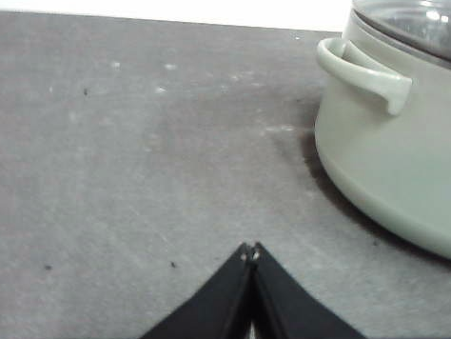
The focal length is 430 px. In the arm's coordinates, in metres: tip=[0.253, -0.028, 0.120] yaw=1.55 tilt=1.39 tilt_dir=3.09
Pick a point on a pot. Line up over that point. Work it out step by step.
Pot: pixel (434, 141)
Spot straight below the gripper: below the picture
Gap right in the picture ≈ 0.109 m
Gap up in the picture ≈ 0.126 m
Picture right, in the arm's axes = (cos(yaw), sin(yaw)) = (cos(1.55), sin(1.55)) = (0.021, 1.000)
Picture up, in the arm's axes = (-sin(yaw), cos(yaw)) = (-1.000, 0.021)
Move = gap right × picture right + gap up × picture up = 0.109 × (0.021, 1.000) + 0.126 × (-1.000, 0.021) = (-0.124, 0.112) m
New position = tip + move = (0.253, -0.028) + (-0.124, 0.112) = (0.129, 0.084) m
Length of the move = √((-0.124)² + 0.112²) = 0.167 m
Already lined up (within 0.02 m)? 0.167 ≥ 0.02, so no
